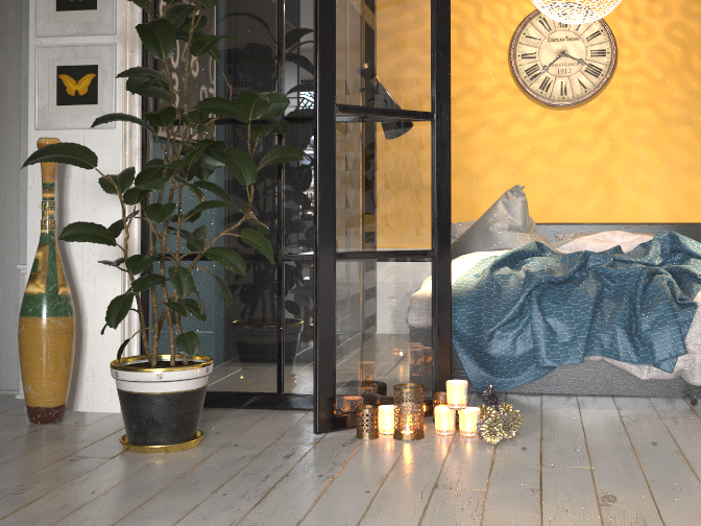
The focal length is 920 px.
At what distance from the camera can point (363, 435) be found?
3394 mm

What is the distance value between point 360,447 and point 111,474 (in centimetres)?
84

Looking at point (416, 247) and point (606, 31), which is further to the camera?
point (606, 31)

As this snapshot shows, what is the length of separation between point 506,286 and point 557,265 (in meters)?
0.29

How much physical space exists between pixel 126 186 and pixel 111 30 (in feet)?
3.14

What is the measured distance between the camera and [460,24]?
20.8 feet

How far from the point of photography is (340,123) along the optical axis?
345cm

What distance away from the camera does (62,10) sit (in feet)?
12.8

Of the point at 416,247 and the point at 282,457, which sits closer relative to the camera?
the point at 282,457

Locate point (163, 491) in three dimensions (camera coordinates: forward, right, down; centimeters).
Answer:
(281, -55, 67)

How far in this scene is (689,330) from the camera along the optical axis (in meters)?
3.94

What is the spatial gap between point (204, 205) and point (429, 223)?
0.94 m

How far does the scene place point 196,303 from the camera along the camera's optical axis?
351 cm

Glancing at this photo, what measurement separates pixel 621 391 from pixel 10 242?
2884 millimetres

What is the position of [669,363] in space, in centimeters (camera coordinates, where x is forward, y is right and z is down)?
(395, 137, 43)

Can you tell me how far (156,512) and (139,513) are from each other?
46 mm

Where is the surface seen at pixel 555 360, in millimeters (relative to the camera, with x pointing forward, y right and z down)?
(4017, 893, 424)

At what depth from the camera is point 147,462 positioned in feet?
10.2

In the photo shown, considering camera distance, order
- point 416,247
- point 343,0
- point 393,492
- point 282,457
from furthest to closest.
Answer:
point 416,247, point 343,0, point 282,457, point 393,492

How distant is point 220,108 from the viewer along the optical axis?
3432 millimetres

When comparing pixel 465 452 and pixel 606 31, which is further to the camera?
pixel 606 31

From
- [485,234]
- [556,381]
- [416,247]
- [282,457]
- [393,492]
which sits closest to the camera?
[393,492]

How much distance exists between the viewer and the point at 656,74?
20.0ft
